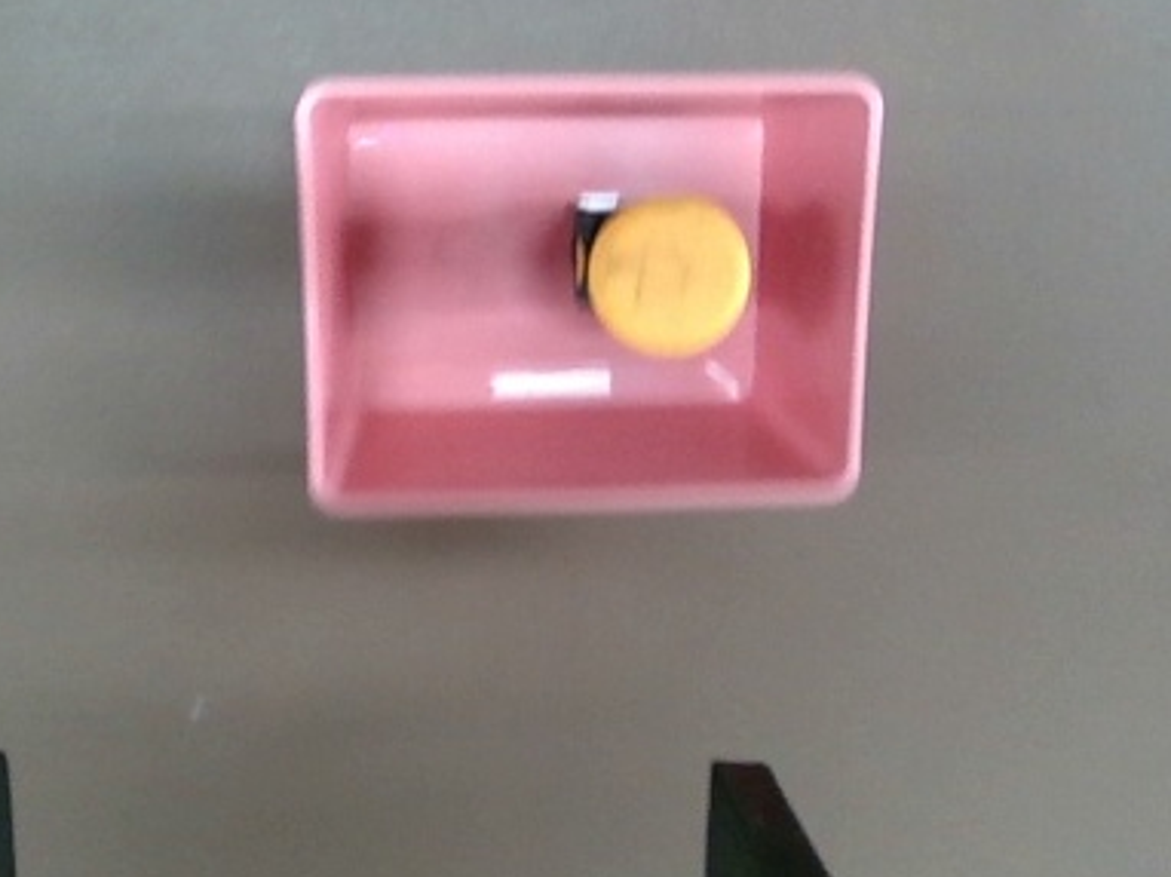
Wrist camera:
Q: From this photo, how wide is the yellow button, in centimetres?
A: 4.3 centimetres
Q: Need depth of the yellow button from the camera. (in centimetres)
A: 28.9 centimetres
